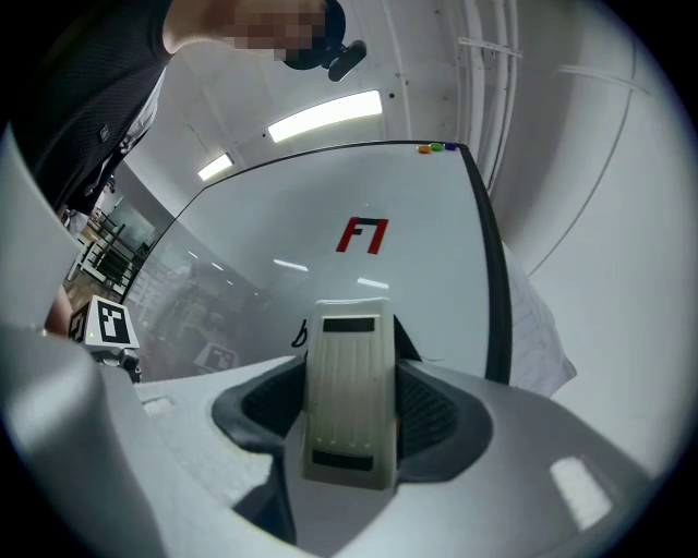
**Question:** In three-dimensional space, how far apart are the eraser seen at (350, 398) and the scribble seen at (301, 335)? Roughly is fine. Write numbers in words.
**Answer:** Three inches.

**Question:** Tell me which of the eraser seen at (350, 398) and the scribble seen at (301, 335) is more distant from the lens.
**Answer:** The scribble.

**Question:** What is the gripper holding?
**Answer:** A pale, ribbed block, likely a whiteboard eraser

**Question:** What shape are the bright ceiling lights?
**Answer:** Long rectangles

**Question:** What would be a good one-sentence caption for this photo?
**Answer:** A gripper holds a pale ribbed block in front of a whiteboard with markings on it, while a person in dark clothing stands nearby.

